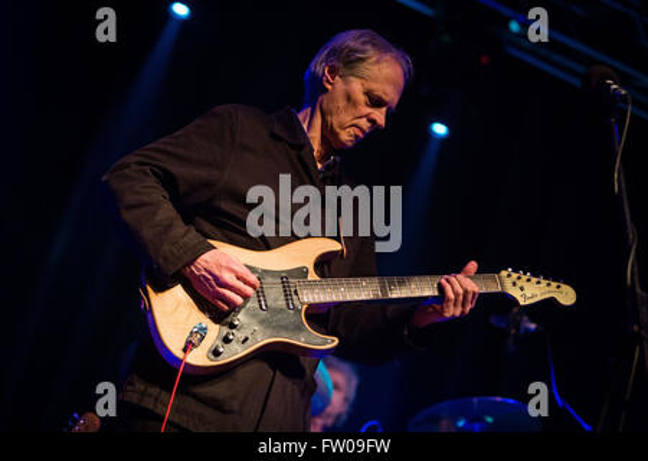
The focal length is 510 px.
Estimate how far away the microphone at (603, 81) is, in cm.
256.2
